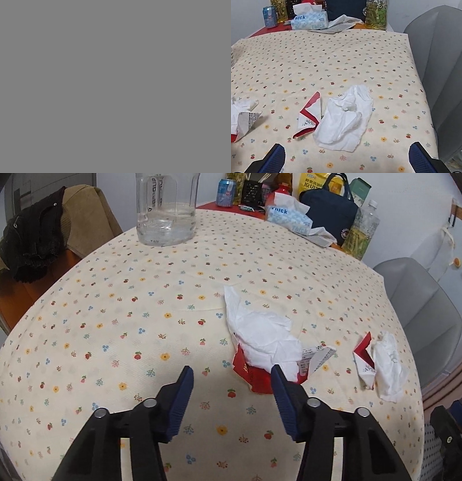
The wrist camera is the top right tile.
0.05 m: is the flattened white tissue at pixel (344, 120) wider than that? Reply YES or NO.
YES

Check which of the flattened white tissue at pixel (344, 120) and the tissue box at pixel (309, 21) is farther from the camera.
My answer is the tissue box.

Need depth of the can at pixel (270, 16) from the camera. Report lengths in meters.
Its depth is about 0.619 m.

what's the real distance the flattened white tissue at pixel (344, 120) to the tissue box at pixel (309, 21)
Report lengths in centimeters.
The distance is about 46.8 cm.

